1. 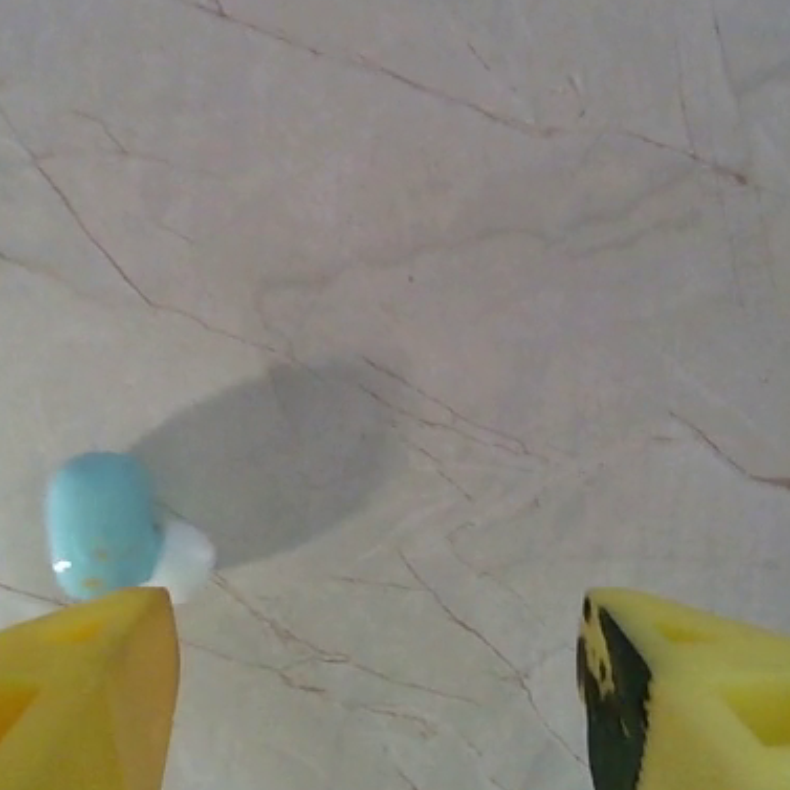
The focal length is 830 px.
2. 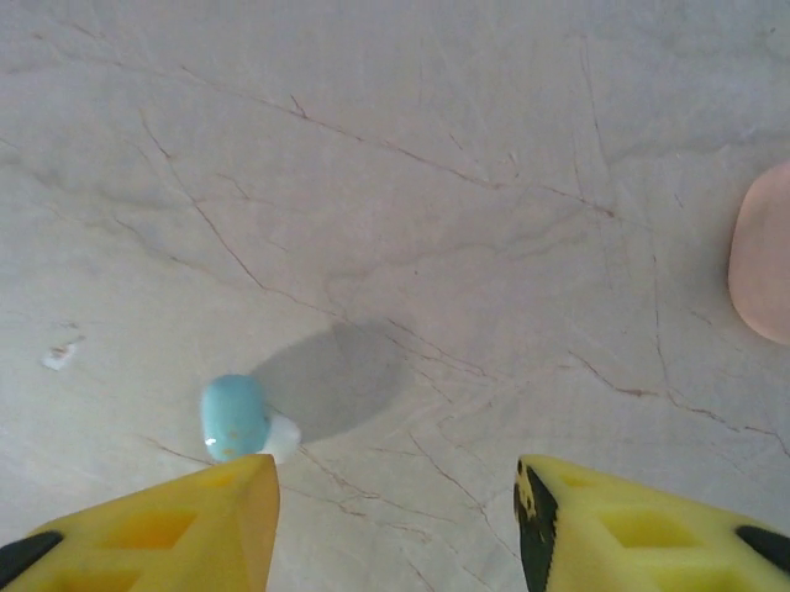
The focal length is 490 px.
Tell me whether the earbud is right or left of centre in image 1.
left
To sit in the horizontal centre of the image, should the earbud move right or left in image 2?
right
